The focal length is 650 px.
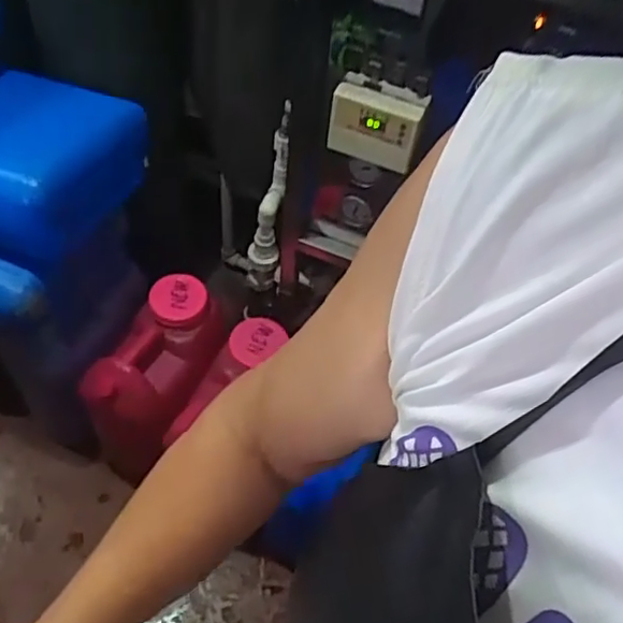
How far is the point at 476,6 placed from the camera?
762 mm

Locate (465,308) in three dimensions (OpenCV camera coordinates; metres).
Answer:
(0.060, -0.001, 0.257)

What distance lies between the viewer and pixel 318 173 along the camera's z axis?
1.25 m

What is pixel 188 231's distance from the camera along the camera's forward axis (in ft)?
5.86

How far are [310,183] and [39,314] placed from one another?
0.55 meters

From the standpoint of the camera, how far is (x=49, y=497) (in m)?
1.51

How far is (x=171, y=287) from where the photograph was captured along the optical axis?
1.37 meters

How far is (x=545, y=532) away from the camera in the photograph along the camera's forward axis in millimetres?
233

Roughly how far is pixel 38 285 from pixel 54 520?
663mm

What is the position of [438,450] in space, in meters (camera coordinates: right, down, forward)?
(0.053, 0.057, 0.270)

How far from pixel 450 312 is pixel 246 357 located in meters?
1.05

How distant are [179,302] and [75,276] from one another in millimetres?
214

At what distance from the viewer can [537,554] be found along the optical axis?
0.23m

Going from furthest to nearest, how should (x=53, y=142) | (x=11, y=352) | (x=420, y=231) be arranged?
1. (x=11, y=352)
2. (x=53, y=142)
3. (x=420, y=231)

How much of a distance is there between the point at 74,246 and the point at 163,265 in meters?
0.64

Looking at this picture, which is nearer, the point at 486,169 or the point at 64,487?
the point at 486,169

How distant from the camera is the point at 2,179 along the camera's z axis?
3.332 ft

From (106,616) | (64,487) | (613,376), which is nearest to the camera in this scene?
(613,376)

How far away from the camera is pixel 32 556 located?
4.853ft

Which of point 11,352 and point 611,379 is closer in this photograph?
point 611,379

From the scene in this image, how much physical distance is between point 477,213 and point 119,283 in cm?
127.9

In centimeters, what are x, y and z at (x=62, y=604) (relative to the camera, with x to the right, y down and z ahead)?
(-17.0, 20.0, 44.5)

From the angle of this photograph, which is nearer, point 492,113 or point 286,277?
point 492,113
